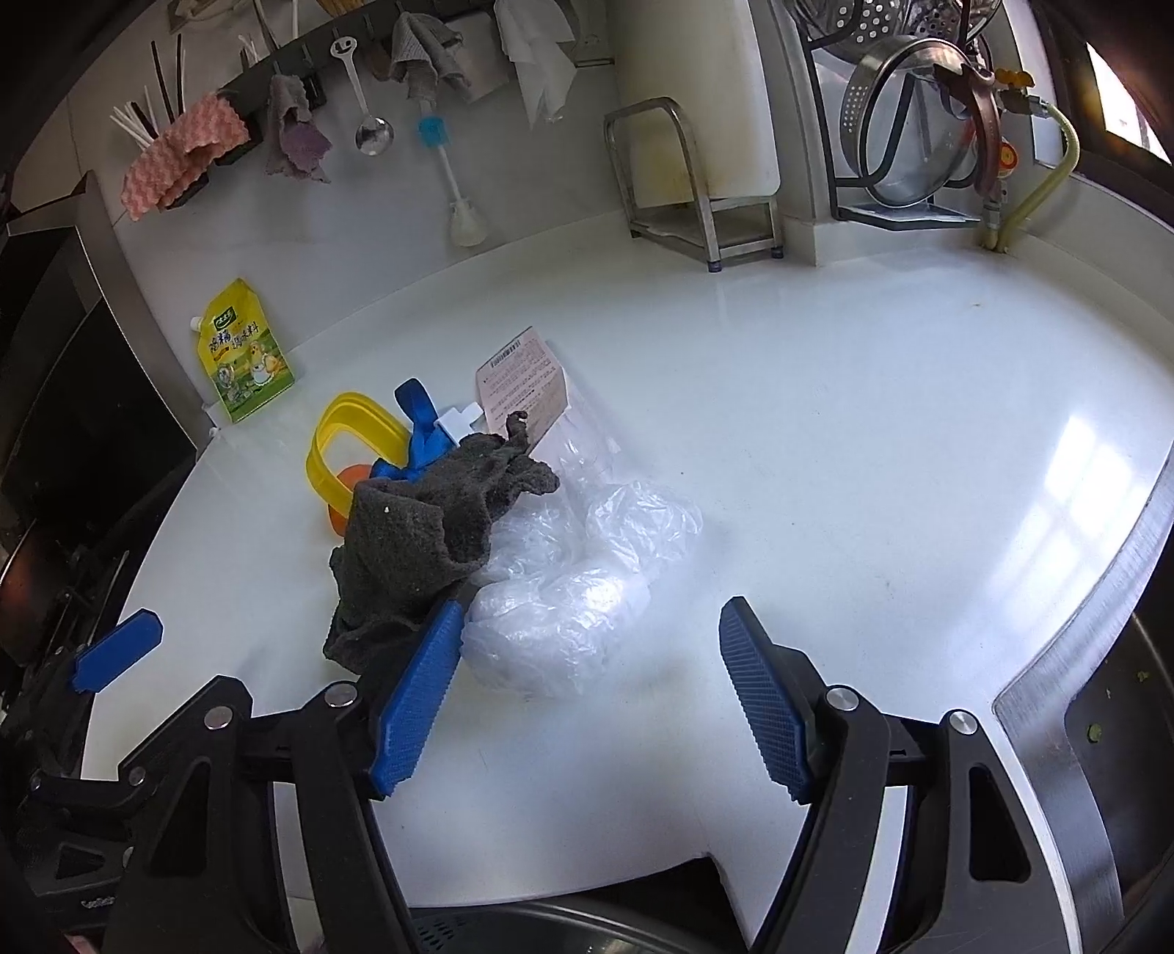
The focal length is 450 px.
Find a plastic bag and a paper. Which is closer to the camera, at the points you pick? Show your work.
Plastic bag: pixel (569, 594), depth ≈ 10.8 cm
Paper: pixel (523, 376), depth ≈ 26.4 cm
Depths: 10.8 < 26.4
Closer to the camera: plastic bag
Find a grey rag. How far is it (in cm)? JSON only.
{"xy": [417, 538], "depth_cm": 11.0}
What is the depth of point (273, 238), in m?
0.392
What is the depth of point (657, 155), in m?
0.344
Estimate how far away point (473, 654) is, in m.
0.107
